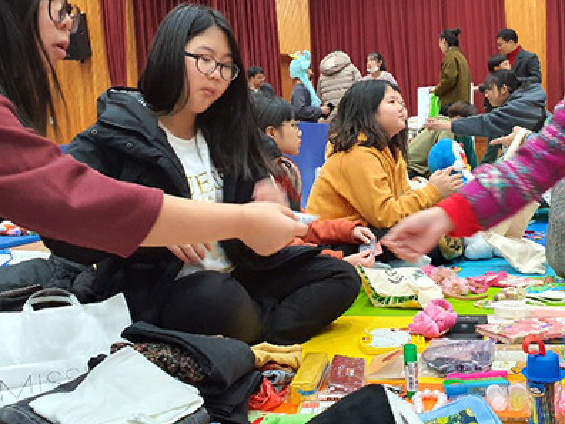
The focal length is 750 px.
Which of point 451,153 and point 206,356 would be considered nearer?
point 206,356

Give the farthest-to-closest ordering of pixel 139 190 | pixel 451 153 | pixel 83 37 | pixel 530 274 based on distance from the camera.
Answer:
pixel 83 37 → pixel 451 153 → pixel 530 274 → pixel 139 190

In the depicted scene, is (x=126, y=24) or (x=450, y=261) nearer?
(x=450, y=261)

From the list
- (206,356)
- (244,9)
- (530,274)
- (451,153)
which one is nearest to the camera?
(206,356)

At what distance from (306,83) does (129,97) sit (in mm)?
6356

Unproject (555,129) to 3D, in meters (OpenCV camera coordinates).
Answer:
(0.60, -0.18, 1.64)

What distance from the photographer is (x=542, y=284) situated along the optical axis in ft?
9.66

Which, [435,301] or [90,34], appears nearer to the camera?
[435,301]

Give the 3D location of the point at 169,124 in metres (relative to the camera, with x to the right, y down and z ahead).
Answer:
(-0.35, -0.27, 2.34)

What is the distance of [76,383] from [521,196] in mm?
1042

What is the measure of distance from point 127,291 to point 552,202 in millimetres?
1693

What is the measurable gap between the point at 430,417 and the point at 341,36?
29.6ft

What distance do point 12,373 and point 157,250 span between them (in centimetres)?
58

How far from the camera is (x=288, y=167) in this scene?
357cm

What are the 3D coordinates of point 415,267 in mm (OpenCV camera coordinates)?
(557, 232, 3123)

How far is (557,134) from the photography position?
1634 mm

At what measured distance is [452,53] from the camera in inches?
278

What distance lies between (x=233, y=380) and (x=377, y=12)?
8.86m

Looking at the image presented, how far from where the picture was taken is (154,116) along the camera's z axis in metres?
2.30

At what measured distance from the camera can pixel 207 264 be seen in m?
2.35

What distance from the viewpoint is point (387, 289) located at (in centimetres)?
285

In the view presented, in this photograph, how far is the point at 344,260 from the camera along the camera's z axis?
270 centimetres

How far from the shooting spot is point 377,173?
120 inches
